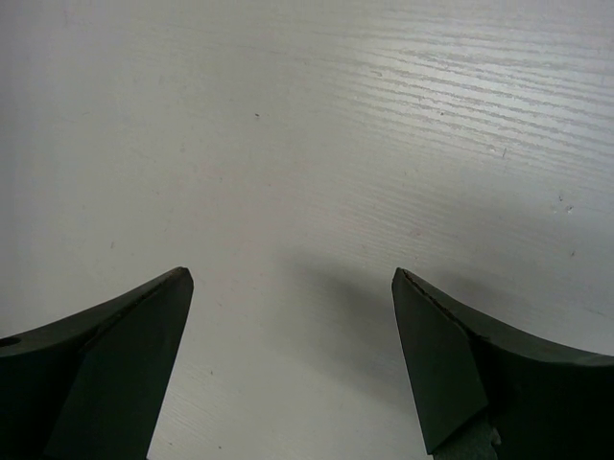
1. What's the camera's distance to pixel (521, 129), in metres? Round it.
around 0.19 metres
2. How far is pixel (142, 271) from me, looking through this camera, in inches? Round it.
around 13 inches
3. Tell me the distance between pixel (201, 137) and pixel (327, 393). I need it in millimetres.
around 203 millimetres
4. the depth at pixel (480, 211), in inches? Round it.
around 8 inches
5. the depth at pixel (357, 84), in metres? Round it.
around 0.22 metres
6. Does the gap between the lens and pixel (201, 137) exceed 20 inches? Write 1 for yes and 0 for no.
0
